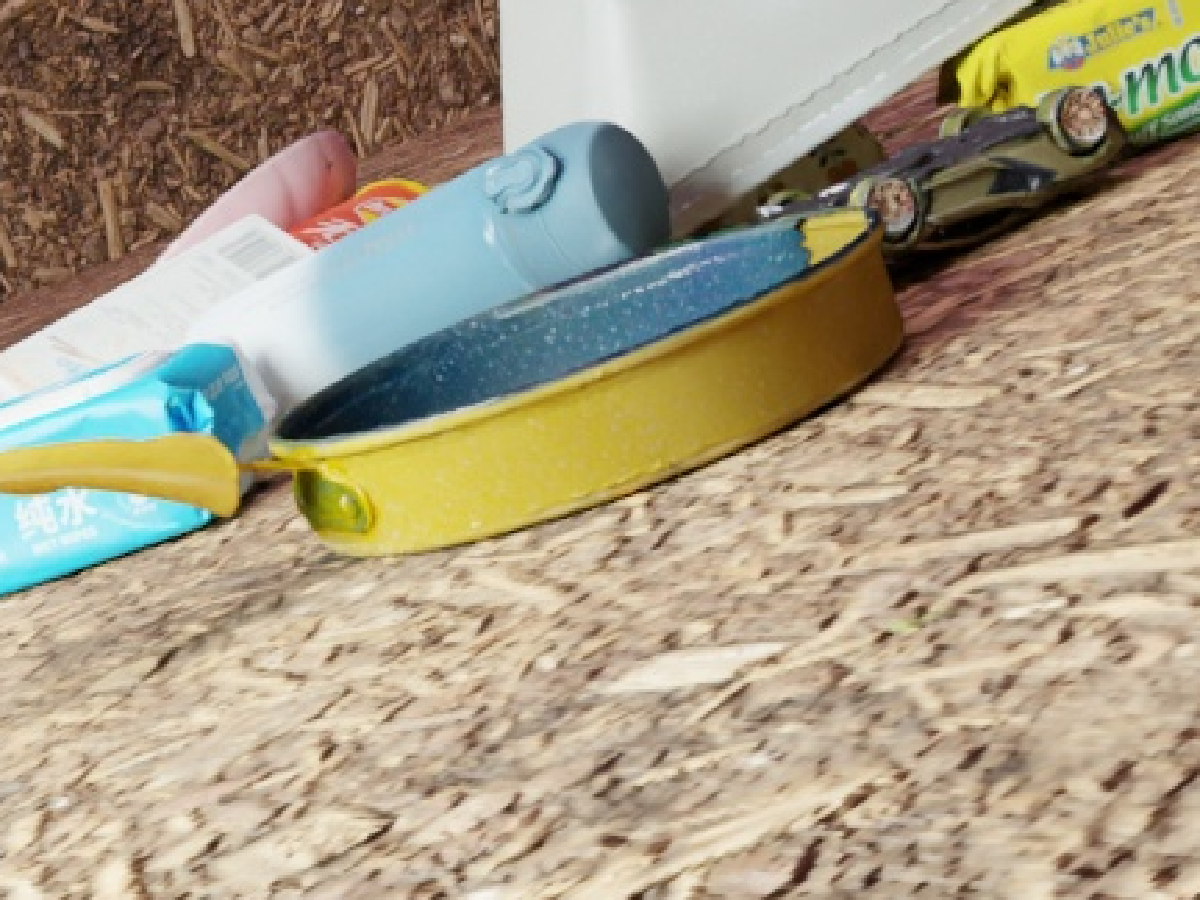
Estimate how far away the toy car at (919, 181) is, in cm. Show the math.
Edge pixels: (762, 219), (1097, 88)
True size across the line of sight ≈ 12.7 cm
Size in pixels = √((1097 - 762)² + (219 - 88)²) = 360 px
Focal length ≈ 2550 px
Depth = focal length · true size / size in pixels = 2550 · 12.7 / 360 = 90.0 cm
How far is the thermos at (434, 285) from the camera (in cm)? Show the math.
Edge pixels: (191, 338), (640, 141)
True size across the line of sight ≈ 18.3 cm
Size in pixels = √((640 - 191)² + (338 - 141)²) = 490 px
Depth = focal length · true size / size in pixels = 2550 · 18.3 / 490 = 95.2 cm
